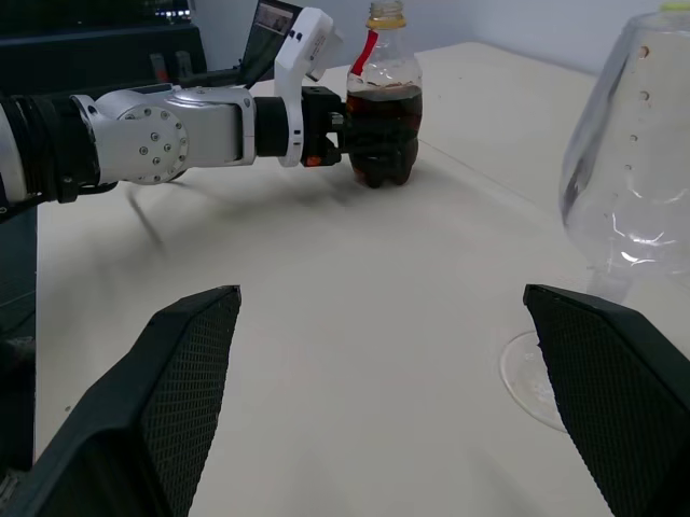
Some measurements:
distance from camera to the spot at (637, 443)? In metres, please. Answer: Approx. 0.065 metres.
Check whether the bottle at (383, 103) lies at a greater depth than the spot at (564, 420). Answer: Yep.
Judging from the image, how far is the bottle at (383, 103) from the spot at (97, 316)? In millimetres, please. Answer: Approx. 271 millimetres.
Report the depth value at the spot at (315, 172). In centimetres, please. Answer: Approx. 42.9 centimetres.
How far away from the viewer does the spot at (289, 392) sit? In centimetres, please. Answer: Approx. 23.6 centimetres.
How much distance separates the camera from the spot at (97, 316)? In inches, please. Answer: Approx. 11.3 inches.
